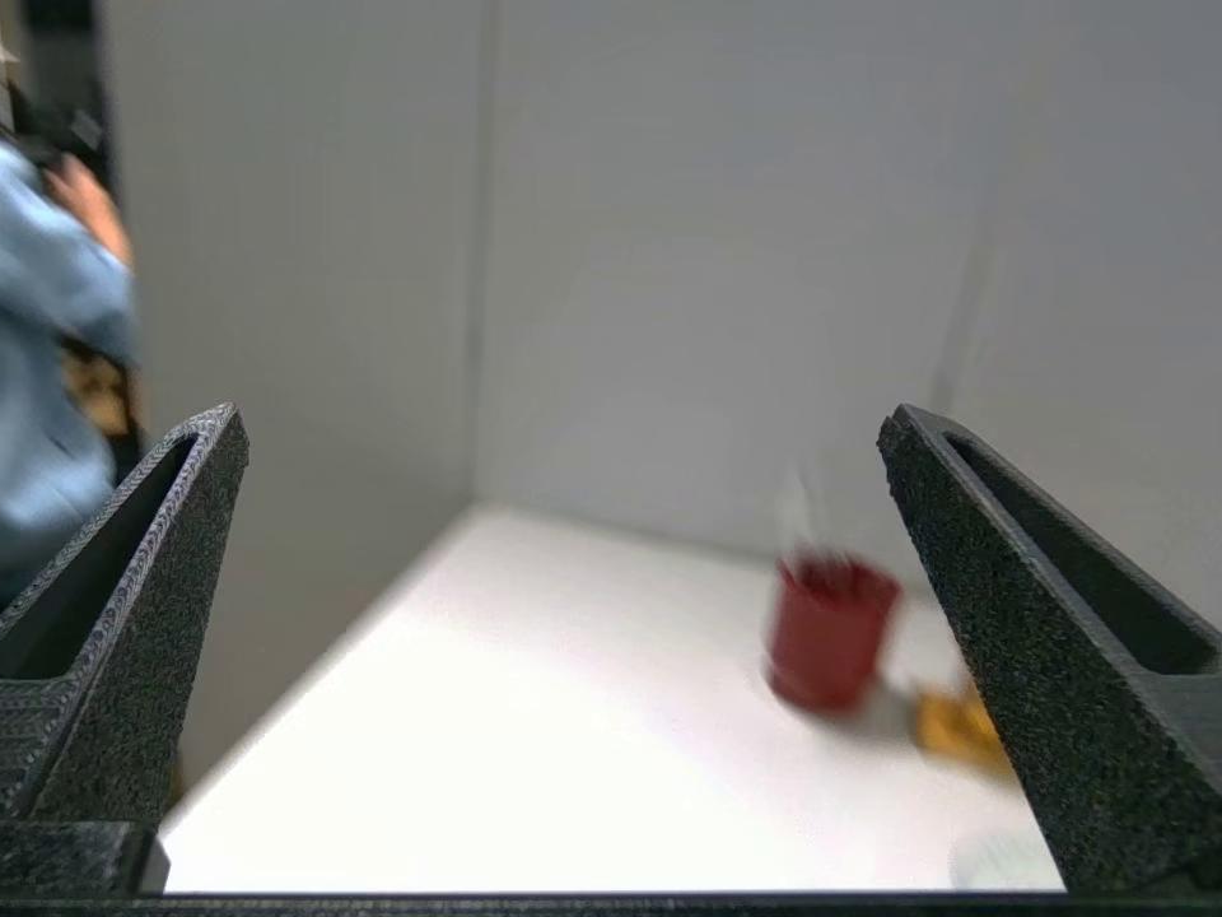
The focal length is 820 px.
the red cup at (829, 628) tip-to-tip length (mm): 111
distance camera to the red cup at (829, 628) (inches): 20.9
